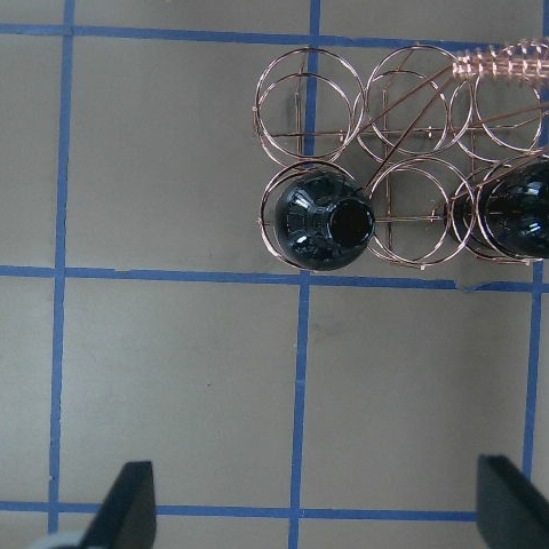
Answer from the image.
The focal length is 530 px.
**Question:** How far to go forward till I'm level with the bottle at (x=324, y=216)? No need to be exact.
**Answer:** 14 cm

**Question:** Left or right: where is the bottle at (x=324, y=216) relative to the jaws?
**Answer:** right

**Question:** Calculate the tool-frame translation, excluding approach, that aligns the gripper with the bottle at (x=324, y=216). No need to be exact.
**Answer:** 2 cm to the right, then 8 cm up

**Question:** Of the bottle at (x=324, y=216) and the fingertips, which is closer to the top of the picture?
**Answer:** the bottle at (x=324, y=216)

